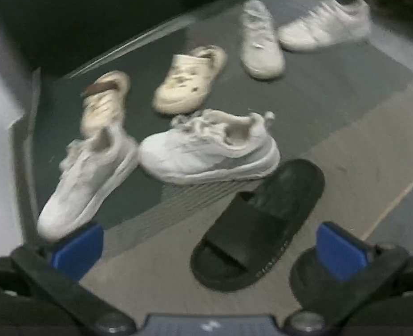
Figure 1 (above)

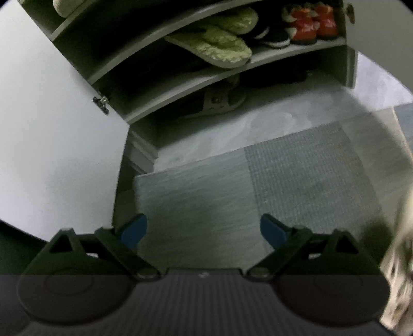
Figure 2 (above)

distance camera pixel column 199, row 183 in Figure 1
It's roughly 65.5 centimeters from the lens.
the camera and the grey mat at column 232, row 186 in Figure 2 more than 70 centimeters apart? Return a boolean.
False
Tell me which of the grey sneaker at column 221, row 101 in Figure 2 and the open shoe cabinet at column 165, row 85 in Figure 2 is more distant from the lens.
The grey sneaker sits farther back.
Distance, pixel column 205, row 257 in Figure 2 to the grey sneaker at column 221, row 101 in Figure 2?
The distance is about 49.0 centimeters.
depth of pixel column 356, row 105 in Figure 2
Roughly 45.0 centimeters.
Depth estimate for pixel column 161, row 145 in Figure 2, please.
68.2 centimeters.
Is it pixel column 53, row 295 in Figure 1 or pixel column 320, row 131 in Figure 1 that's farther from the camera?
Pixel column 320, row 131 in Figure 1 sits farther back.
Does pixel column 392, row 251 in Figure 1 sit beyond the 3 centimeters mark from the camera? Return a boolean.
True
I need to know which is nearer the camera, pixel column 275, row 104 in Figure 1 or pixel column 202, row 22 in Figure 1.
That would be pixel column 275, row 104 in Figure 1.
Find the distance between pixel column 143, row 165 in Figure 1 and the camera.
69.0 centimeters, roughly.
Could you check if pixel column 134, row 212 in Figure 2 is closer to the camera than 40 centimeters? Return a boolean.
False
